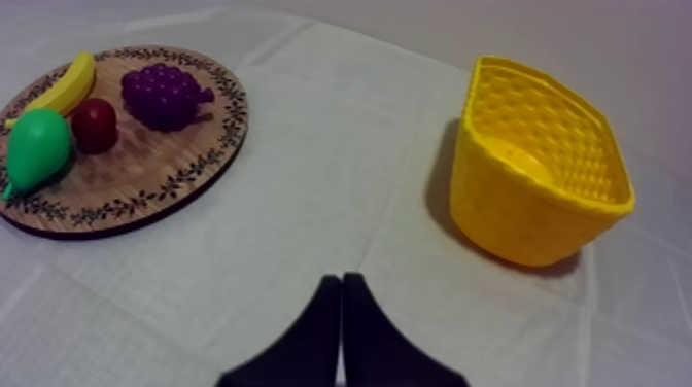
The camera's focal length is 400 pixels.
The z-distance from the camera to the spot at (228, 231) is 31 cm.
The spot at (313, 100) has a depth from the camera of 45 cm.
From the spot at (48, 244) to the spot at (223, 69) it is 28 cm.
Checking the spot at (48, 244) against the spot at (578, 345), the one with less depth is the spot at (48, 244).
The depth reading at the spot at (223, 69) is 44 cm.
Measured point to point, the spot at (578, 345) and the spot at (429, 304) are 15 cm apart.
